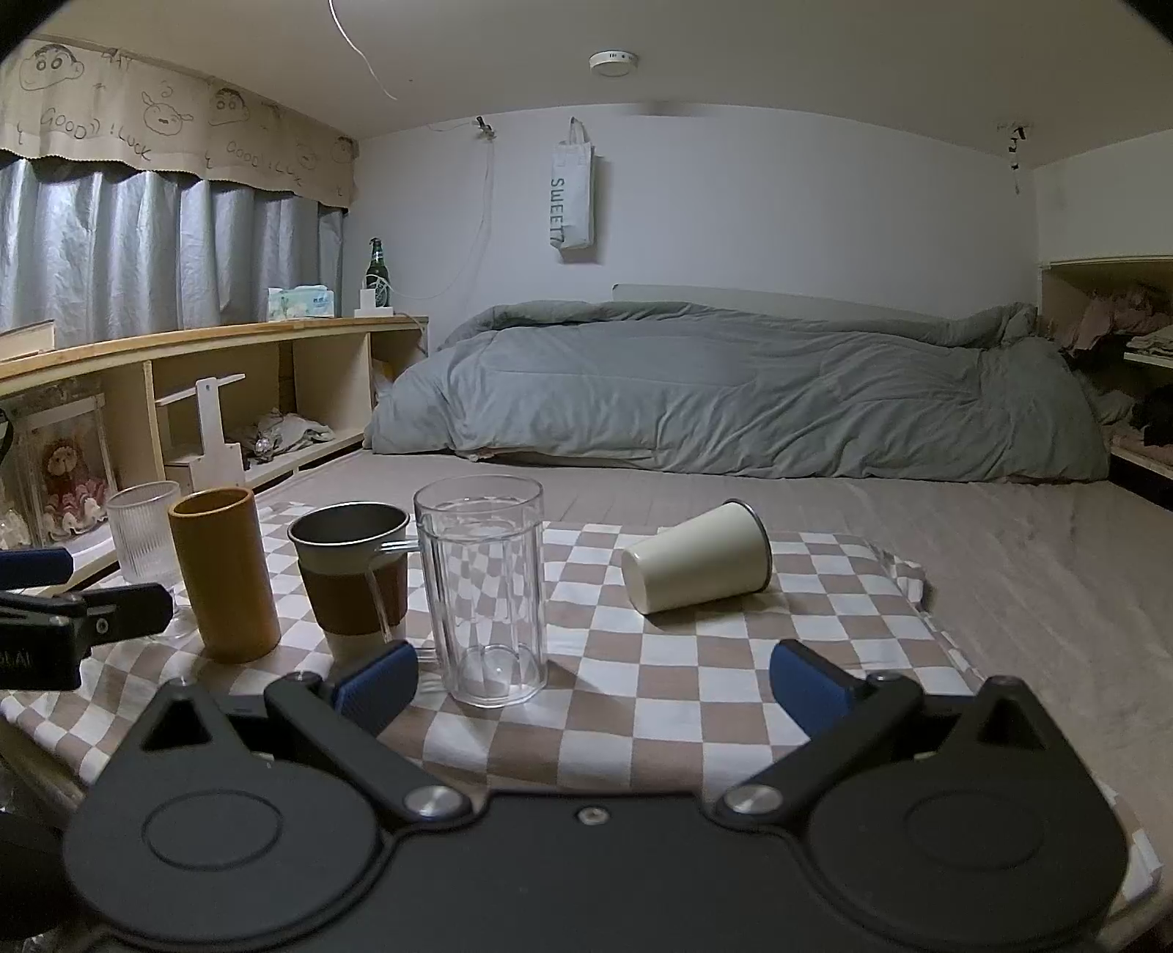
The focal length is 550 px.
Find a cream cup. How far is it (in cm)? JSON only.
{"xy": [696, 561], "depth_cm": 41.6}
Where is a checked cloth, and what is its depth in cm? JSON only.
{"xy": [660, 703], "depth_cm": 32.4}
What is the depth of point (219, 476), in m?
0.76
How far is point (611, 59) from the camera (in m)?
0.96
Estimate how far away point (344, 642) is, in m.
0.33
